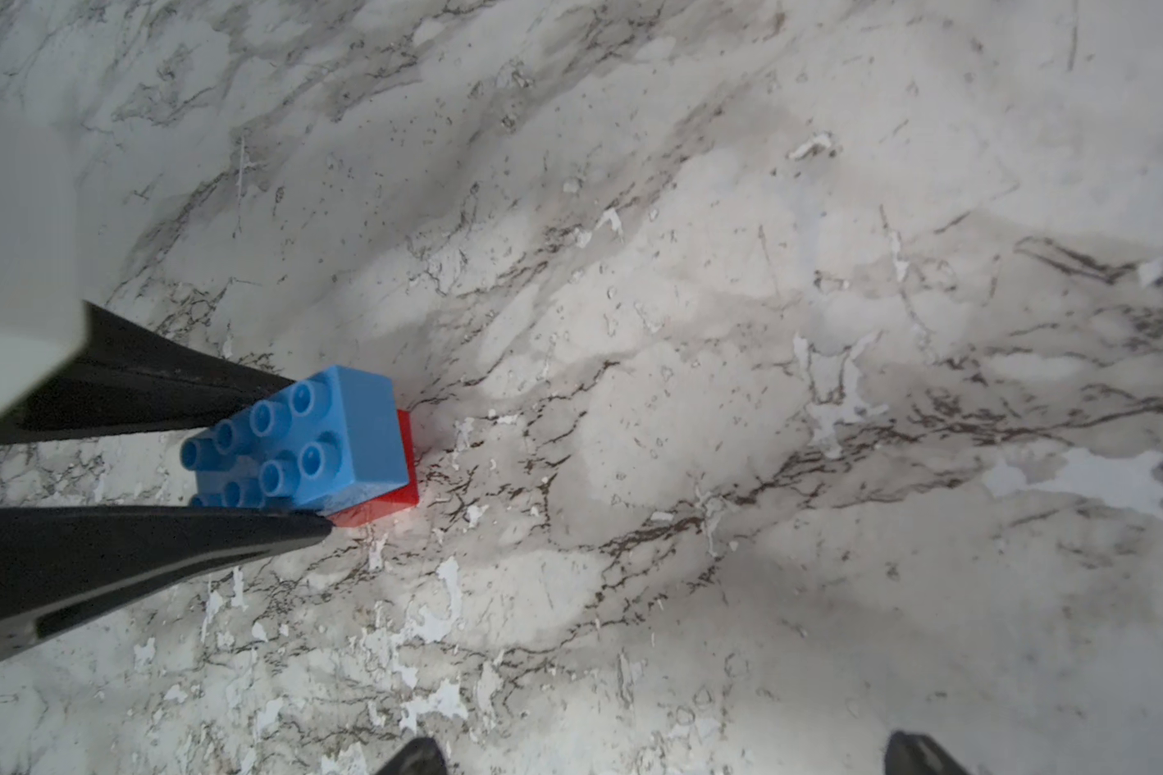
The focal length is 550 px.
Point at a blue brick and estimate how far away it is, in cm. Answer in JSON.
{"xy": [315, 444], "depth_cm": 14.6}
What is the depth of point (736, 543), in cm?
14.4
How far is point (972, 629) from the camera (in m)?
0.123
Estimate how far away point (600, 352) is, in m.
0.166
